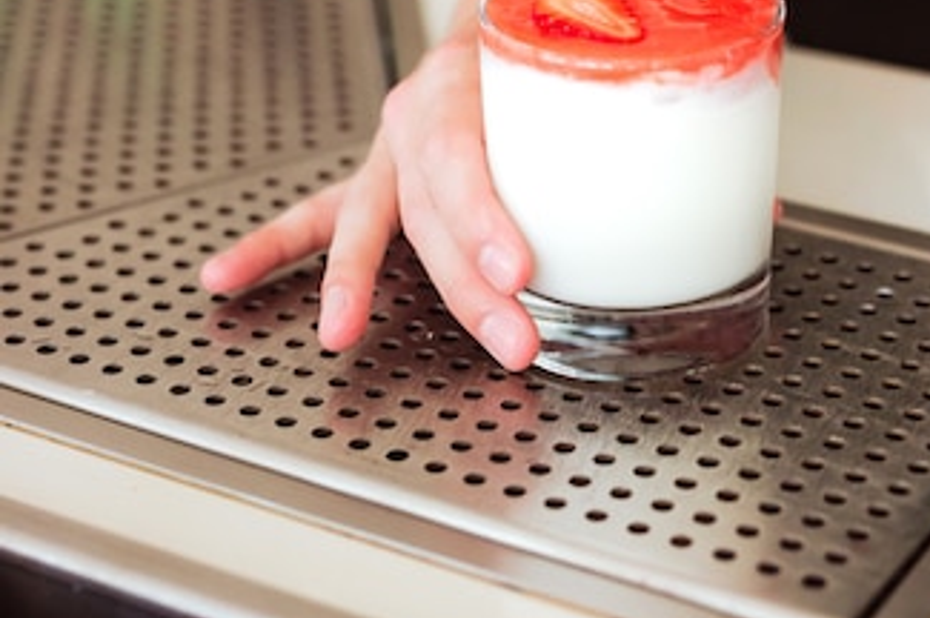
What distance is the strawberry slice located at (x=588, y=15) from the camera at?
approx. 105.6 centimeters

